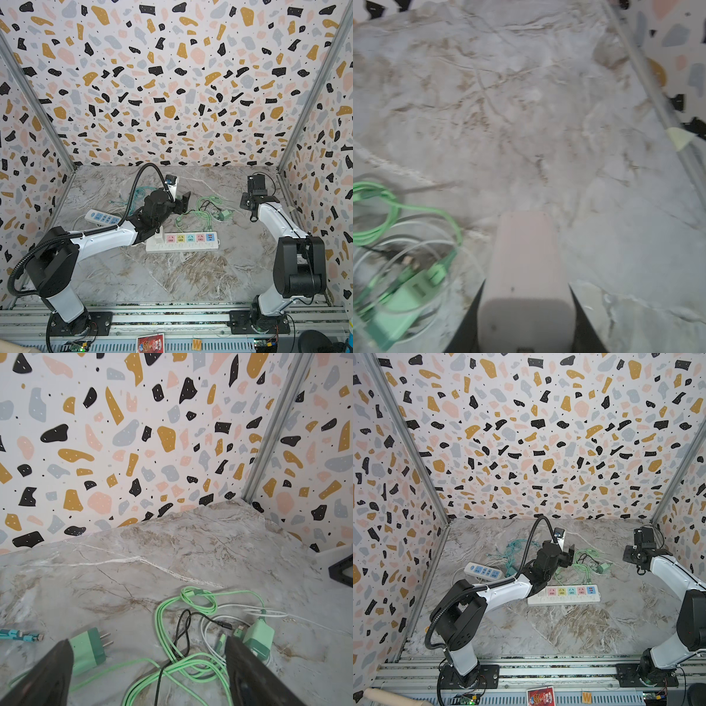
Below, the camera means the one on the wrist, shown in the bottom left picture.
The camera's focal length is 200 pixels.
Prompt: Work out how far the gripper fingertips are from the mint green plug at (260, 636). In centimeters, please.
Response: The fingertips are 25 centimetres from the mint green plug at (260, 636).

